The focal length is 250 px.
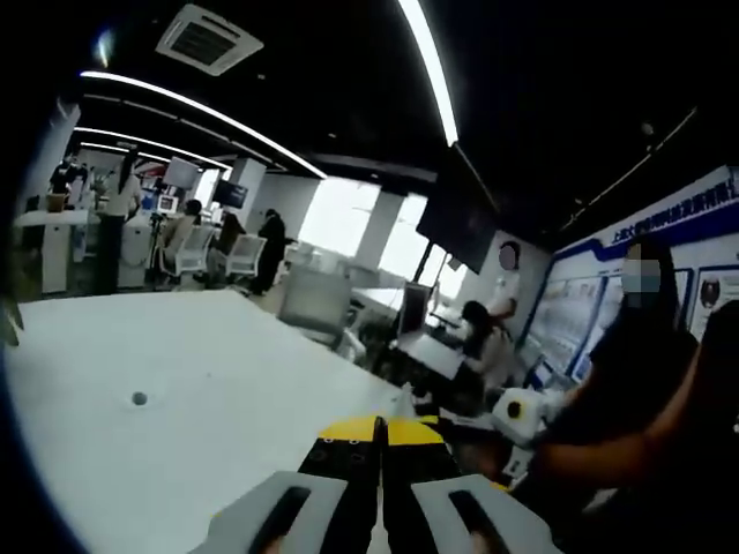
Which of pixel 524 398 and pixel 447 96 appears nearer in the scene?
pixel 524 398

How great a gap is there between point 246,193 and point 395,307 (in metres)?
2.799

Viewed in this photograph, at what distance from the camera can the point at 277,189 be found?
549.9 centimetres

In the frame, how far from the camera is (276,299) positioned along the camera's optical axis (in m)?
3.426

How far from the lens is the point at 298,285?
1.555m

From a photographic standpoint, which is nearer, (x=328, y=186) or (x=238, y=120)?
(x=238, y=120)

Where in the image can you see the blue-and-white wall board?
[693,237]

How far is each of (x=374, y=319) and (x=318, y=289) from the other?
87.7cm

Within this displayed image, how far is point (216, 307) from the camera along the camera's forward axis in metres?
0.828

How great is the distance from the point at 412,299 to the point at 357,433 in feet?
2.953

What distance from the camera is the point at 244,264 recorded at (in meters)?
2.705

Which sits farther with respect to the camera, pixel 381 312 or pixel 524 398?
pixel 381 312

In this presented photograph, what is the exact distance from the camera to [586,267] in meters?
2.226

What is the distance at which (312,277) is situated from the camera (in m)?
1.598

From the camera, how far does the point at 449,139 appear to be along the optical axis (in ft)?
6.358

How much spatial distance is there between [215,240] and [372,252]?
124.08 inches

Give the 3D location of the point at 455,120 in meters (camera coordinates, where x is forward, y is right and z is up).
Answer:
(1.624, 0.635, 1.579)

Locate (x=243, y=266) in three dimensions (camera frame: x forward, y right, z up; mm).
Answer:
(2699, -1753, 454)
